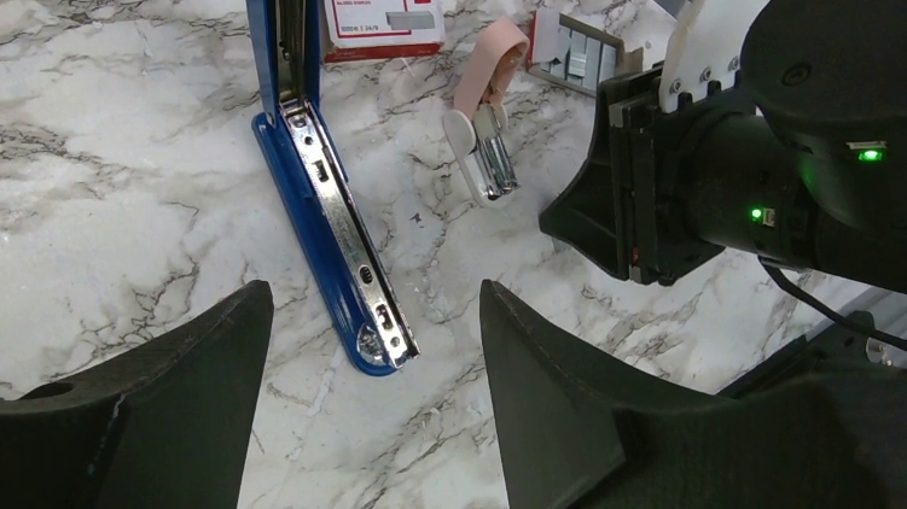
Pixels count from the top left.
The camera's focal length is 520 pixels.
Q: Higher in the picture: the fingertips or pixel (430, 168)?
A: pixel (430, 168)
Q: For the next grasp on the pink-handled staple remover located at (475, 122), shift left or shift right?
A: right
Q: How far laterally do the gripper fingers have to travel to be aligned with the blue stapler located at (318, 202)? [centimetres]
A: 3.1cm to the left
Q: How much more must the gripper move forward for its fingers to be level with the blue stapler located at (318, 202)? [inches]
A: approximately 3.5in
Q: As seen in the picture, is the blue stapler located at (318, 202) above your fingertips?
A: yes
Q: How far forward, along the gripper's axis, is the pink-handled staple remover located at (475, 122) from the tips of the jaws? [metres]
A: approximately 0.149m
